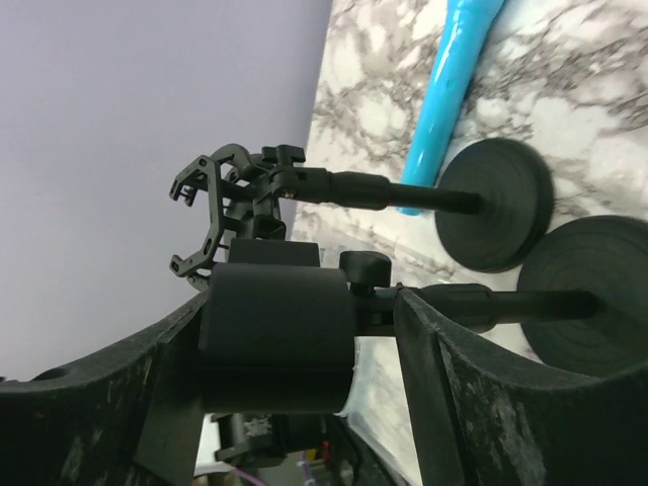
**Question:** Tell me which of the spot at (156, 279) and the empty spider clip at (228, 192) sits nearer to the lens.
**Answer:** The empty spider clip at (228, 192)

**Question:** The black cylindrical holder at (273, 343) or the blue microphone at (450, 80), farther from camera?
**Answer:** The blue microphone

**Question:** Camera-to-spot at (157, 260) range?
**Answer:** 27.0 inches

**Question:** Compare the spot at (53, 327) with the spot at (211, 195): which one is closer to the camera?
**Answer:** The spot at (211, 195)

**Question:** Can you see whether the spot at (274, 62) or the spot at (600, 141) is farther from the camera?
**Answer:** The spot at (274, 62)

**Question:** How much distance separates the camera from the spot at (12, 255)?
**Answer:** 23.3 inches

